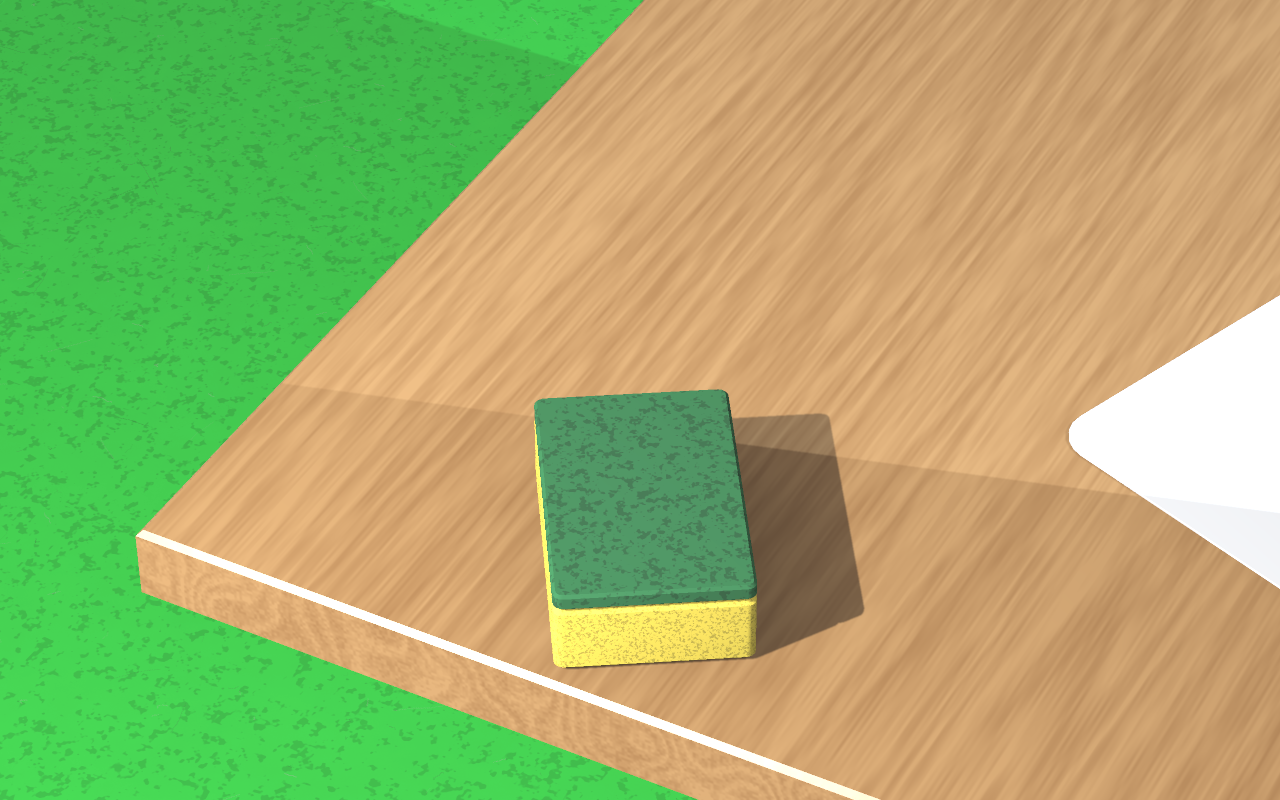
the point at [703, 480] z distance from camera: 1.3 meters
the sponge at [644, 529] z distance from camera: 1.3 meters
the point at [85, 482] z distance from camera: 2.6 meters
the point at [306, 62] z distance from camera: 3.0 meters
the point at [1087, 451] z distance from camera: 1.4 meters
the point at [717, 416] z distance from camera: 1.3 meters
